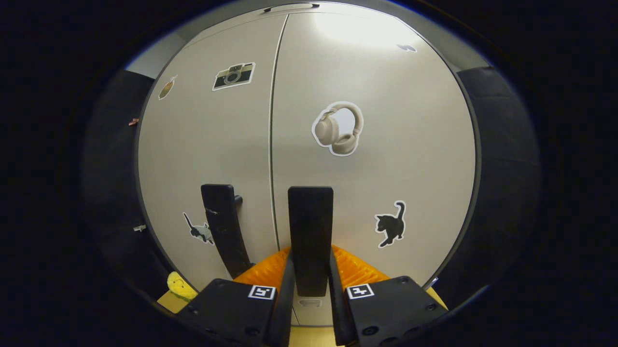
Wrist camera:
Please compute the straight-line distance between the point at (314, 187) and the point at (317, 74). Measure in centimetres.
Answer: 11.8
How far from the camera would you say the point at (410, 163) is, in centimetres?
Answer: 12.3
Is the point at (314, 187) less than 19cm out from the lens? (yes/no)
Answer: Yes
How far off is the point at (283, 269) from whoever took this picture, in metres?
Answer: 0.093
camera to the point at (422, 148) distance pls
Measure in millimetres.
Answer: 120
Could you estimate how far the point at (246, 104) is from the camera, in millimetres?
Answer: 121
